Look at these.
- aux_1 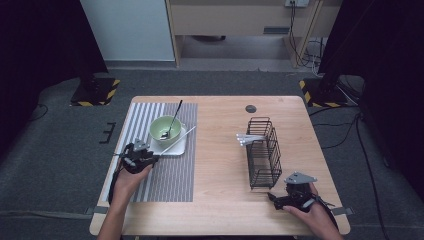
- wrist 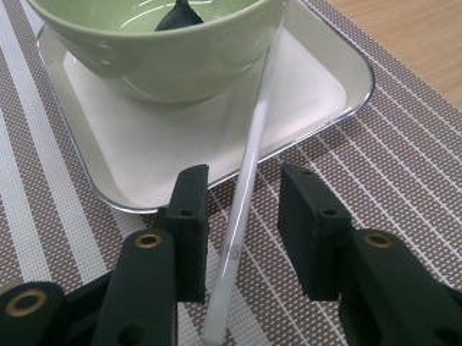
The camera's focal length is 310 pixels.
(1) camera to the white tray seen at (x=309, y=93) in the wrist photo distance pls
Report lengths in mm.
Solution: 178
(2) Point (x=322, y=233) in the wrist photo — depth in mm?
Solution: 73
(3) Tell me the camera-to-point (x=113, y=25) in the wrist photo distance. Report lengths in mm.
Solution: 174
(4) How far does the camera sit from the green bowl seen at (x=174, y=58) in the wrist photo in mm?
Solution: 114
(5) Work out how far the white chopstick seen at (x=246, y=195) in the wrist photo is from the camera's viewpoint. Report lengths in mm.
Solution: 128
